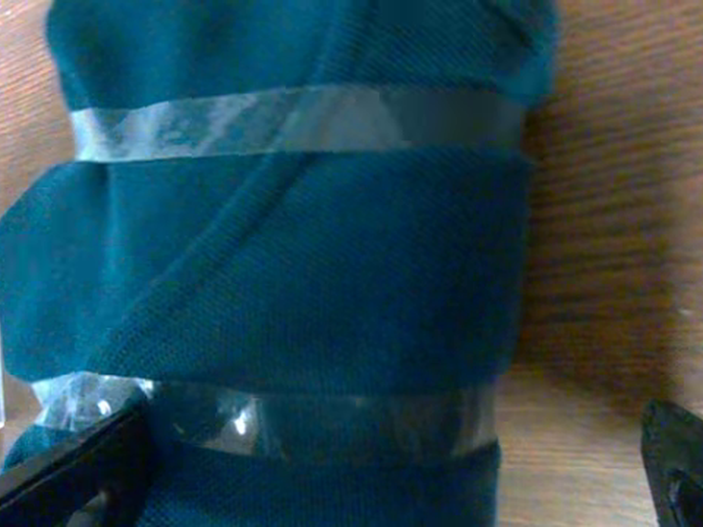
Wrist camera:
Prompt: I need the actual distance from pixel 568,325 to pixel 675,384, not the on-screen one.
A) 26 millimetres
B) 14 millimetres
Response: A) 26 millimetres

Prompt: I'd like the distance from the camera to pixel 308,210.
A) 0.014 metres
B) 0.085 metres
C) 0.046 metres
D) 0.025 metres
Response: B) 0.085 metres

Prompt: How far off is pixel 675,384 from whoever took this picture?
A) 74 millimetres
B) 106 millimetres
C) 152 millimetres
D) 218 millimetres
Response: B) 106 millimetres

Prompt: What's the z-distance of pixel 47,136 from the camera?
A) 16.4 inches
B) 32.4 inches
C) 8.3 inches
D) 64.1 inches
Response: C) 8.3 inches

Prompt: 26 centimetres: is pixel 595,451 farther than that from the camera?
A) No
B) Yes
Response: A) No

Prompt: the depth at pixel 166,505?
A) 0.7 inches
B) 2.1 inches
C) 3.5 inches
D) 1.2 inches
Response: C) 3.5 inches

